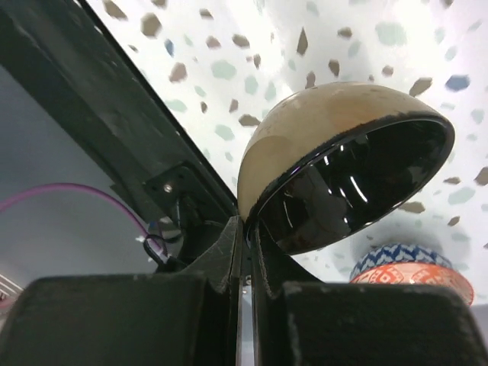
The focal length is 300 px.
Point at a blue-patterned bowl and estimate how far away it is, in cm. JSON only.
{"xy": [395, 252], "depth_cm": 29.3}
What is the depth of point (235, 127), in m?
0.281
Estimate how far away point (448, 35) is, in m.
0.207
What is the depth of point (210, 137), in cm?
29.2
